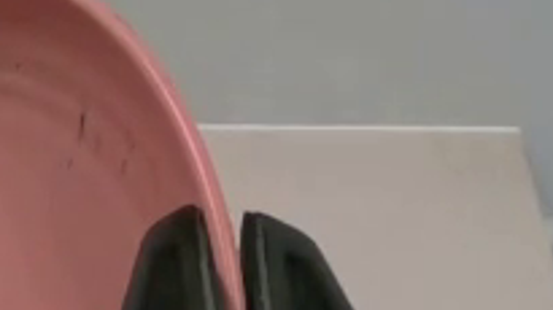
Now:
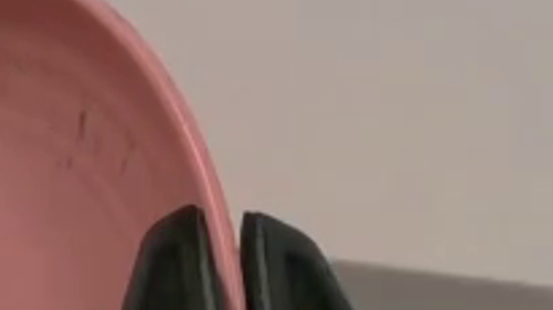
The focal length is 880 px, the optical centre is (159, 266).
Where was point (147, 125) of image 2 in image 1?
on the gripper
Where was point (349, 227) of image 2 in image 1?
out of view
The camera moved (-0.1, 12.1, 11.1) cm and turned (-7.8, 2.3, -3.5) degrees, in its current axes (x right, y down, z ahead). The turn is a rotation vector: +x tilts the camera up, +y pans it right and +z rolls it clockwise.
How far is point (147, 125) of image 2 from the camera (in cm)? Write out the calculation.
Same point in image 1: it moves with the camera, so can't triangulate
Estimated depth ~ 13.9 cm
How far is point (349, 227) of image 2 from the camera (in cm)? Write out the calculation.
Same point in image 1: out of view, so can't triangulate
Estimated depth ~ 33.0 cm
